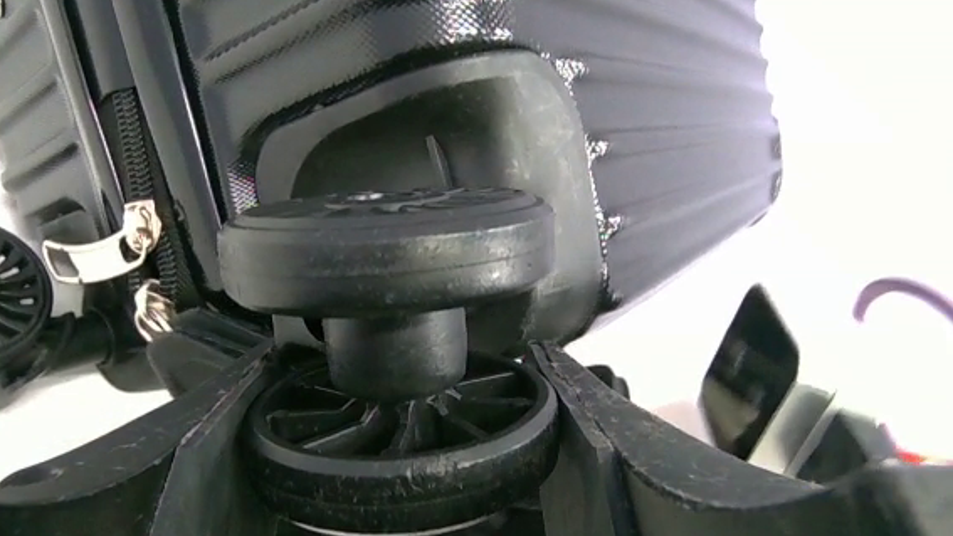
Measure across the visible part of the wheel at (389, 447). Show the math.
Real size ≈ 4.8 cm
Edge pixels: (253, 455), (555, 439)
Size in the image = √((555 - 253)² + (455 - 439)²) = 302 px
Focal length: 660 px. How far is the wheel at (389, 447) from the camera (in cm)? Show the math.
Distance = focal length · real size / size in the image = 660 · 4.8 / 302 = 10.5 cm
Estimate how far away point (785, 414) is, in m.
0.155
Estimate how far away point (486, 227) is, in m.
0.107
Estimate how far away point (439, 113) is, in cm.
15.0
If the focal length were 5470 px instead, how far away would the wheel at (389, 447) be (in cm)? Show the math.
Distance = focal length · real size / size in the image = 5470 · 4.8 / 302 = 86.9 cm
